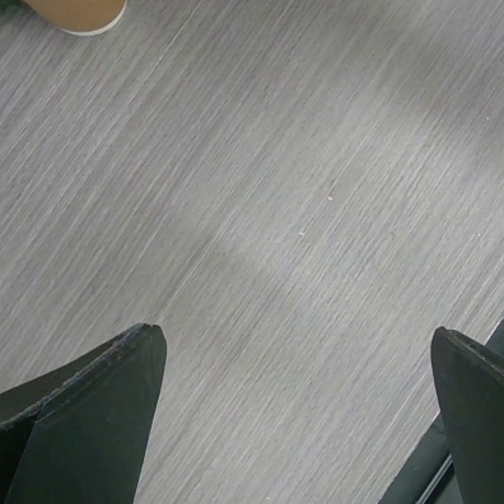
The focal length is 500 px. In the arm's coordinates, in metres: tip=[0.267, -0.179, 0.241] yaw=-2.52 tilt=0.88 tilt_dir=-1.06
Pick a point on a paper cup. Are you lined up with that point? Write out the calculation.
Paper cup: pixel (82, 0)
Where the gripper would land if it went straight down: (259, 300)
Offset right in the picture ~ -0.108 m
Offset up in the picture ~ 0.178 m
Picture right, in the arm's axes = (cos(yaw), sin(yaw)) = (cos(-2.52), sin(-2.52)) = (-0.813, -0.582)
Picture up, in the arm's axes = (-sin(yaw), cos(yaw)) = (0.582, -0.813)
Move = offset right * picture right + offset up * picture up = -0.108 * (-0.813, -0.582) + 0.178 * (0.582, -0.813) = (0.191, -0.082) m
New position = tip + move = (0.267, -0.179) + (0.191, -0.082) = (0.458, -0.261) m
Distance to move = sqrt(0.191**2 + (-0.082)**2) = 0.208 m
Lined up (within 0.02 m)? 0.208 >= 0.02, so no
